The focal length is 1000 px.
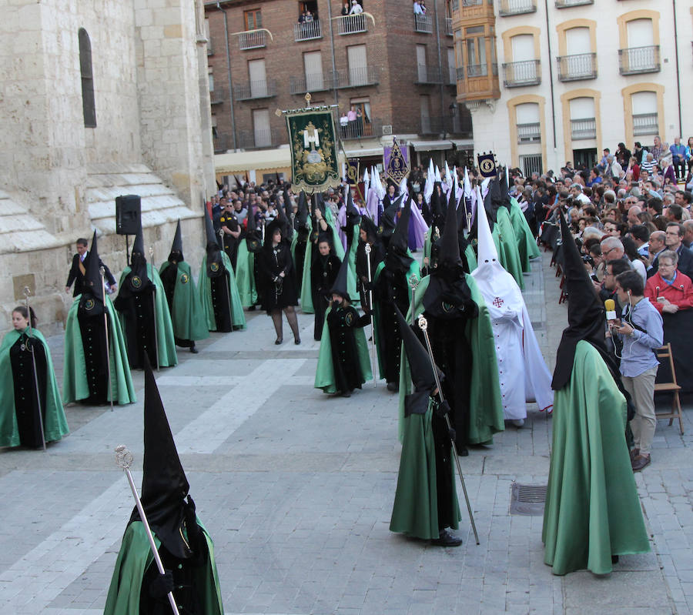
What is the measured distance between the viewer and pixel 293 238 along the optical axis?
58.8 feet

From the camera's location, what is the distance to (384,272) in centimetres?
1118

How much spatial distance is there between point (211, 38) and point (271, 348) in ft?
116

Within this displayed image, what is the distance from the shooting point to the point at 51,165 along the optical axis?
635 inches

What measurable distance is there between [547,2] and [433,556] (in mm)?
37147

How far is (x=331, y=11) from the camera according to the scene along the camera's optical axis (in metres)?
44.2

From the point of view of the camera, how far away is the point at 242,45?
46188mm

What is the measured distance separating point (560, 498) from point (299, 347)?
8.30 meters

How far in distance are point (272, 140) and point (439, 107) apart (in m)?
7.97

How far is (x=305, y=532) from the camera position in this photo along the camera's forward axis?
7188 millimetres

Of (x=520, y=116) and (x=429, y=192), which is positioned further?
(x=520, y=116)

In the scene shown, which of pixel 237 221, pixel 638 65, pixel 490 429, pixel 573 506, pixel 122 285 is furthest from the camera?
pixel 638 65

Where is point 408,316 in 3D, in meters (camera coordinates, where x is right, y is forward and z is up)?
(0.55, 8.77, -0.08)

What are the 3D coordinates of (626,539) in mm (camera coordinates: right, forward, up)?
(1692, 6020, -1401)

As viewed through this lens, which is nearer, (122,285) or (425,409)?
(425,409)

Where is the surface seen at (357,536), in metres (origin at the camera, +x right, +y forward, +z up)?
(0.08, 7.05, -1.62)

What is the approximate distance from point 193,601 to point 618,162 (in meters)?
24.4

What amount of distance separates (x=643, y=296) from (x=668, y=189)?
7486mm

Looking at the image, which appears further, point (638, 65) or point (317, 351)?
point (638, 65)

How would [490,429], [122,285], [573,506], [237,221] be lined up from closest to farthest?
[573,506], [490,429], [122,285], [237,221]

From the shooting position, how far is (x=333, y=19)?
4406 centimetres

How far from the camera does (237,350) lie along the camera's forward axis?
14.3 m

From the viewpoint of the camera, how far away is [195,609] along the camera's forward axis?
4688mm
